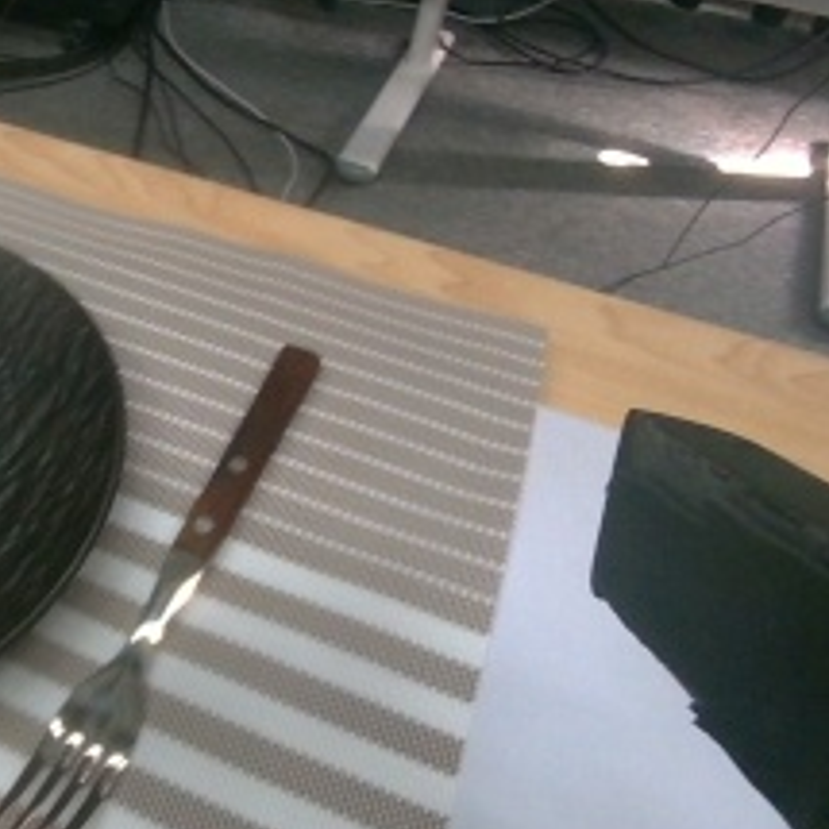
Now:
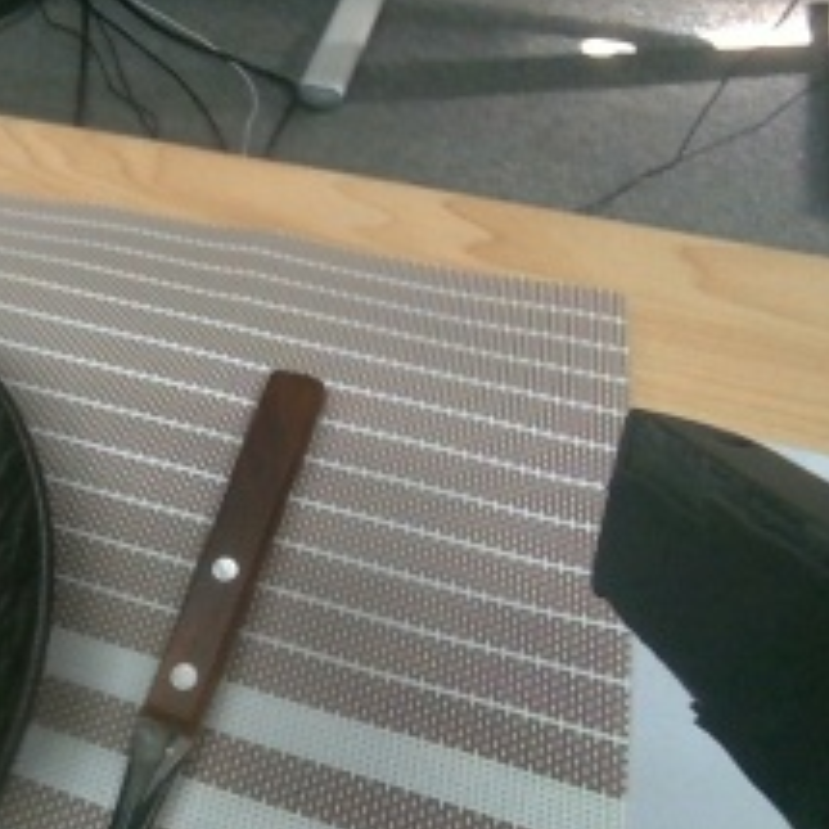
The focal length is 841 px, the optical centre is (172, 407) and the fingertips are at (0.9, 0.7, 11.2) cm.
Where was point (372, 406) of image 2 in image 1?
[351, 380]
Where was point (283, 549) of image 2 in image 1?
[277, 463]
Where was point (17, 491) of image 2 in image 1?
[104, 394]
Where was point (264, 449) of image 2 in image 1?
[273, 394]
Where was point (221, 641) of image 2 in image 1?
[229, 511]
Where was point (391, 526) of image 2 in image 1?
[356, 458]
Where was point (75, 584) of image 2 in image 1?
[133, 467]
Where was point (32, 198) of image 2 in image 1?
[116, 212]
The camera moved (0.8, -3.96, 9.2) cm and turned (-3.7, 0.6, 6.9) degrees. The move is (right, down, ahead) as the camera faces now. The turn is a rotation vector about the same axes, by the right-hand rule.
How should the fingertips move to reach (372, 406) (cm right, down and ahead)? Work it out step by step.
Match in image 1: (351, 380)
Lens distortion: small
Without the rotation = (351, 380) rotated by (3.7, -0.6, -6.9) degrees = (335, 305)
Shift in y = 305 − 406 = -101 px
Pixels from centre = 305 − 407 = -102 px
Depth = (focal length × move down − pixels from centre × move ahead) ÷ shift = (841 × (-3.96) − (-102) × 9.2) ÷ (-101) = (-3330.36 − (-938.4)) ÷ (-101) = -2391.96 ÷ (-101) = 23.7 cm
Right of the camera = (x − centre x) × depth ÷ focal length = (372 − 172) × 23.7 ÷ 841 = 5.6 cm
Down from the camera = (y − centre y) × depth ÷ focal length = (406 − 407) × 23.7 ÷ 841 = 0.0 cm
From the fingertips = (right, down, depth) − fingertips = (5.6, 0.0, 23.7) − (0.9, 0.7, 11.2) = (4.7, -0.7, 12.5) cm
Is that point where the fingertips would close? no
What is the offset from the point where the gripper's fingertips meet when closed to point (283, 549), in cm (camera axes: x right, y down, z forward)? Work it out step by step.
Match in image 1: (277, 463)
Lens distortion: small
Without the rotation = (277, 463) rotated by (3.7, -0.6, -6.9) degrees = (271, 396)
Shift in y = 396 − 549 = -153 px
Pixels from centre = 396 − 407 = -11 px
Depth = (focal length × move down − pixels from centre × move ahead) ÷ shift = (841 × (-3.96) − (-11) × 9.2) ÷ (-153) = (-3330.36 − (-101.2)) ÷ (-153) = -3229.16 ÷ (-153) = 21.1 cm
Right of the camera = (x − centre x) × depth ÷ focal length = (283 − 172) × 21.1 ÷ 841 = 2.8 cm
Down from the camera = (y − centre y) × depth ÷ focal length = (549 − 407) × 21.1 ÷ 841 = 3.6 cm
From the fingertips = (right, down, depth) − fingertips = (2.8, 3.6, 21.1) − (0.9, 0.7, 11.2) = (1.9, 2.9, 9.9) cm
Is that point where the fingertips would close? no
